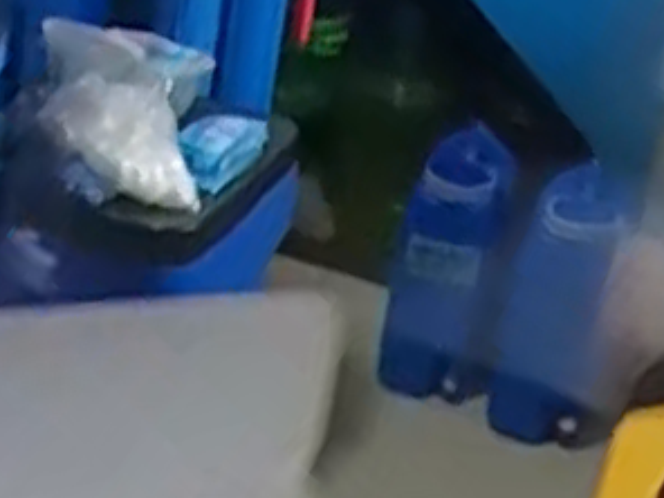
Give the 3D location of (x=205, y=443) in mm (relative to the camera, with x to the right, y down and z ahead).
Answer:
(-36, 55, 406)

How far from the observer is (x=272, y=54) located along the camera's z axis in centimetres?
191.8

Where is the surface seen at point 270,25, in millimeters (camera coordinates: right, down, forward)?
(-81, -288, 1872)

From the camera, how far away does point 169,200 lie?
1353mm

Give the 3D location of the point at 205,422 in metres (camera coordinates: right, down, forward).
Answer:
(-0.036, 0.049, 0.402)

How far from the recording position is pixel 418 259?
2.408 m

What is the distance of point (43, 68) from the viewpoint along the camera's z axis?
1.454m

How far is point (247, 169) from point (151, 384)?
1088 millimetres

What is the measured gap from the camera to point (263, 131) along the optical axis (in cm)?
148.6

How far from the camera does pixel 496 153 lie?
8.065 ft

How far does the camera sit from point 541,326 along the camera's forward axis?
8.118 ft

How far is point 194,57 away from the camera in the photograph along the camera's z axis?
1.594 metres

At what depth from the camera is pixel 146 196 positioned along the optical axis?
1337 millimetres

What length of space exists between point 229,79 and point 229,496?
145.2 cm

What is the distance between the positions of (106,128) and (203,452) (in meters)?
1.022

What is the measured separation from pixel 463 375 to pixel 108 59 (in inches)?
46.10

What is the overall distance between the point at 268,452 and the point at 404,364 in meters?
2.098
